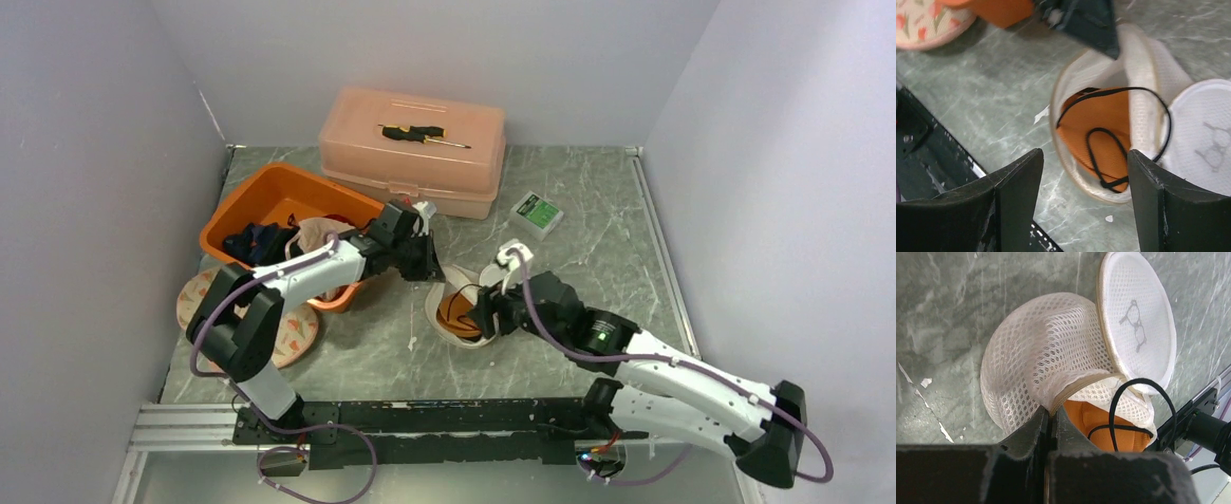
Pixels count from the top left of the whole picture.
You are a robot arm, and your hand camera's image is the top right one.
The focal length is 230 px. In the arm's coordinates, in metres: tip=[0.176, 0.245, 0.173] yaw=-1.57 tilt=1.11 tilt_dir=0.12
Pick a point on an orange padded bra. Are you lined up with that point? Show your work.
Orange padded bra: at (1098, 123)
Spot straight below the gripper: (1109, 163)
Offset right in the picture: about -0.013 m
Offset up in the picture: about 0.045 m
Picture right, in the arm's axes = (cos(yaw), sin(yaw)) = (cos(-1.57), sin(-1.57)) = (0.001, -1.000)
Picture up, in the arm's axes = (-sin(yaw), cos(yaw)) = (1.000, 0.001)
Move = offset right * picture right + offset up * picture up = -0.013 * (0.001, -1.000) + 0.045 * (1.000, 0.001) = (0.045, 0.013) m
Target = tip + move = (0.176, 0.245) + (0.045, 0.013) = (0.221, 0.258) m
Length of the move = sqrt(0.045^2 + 0.013^2) = 0.047 m
Lined up (within 0.02 m)? 0.047 >= 0.02, so no
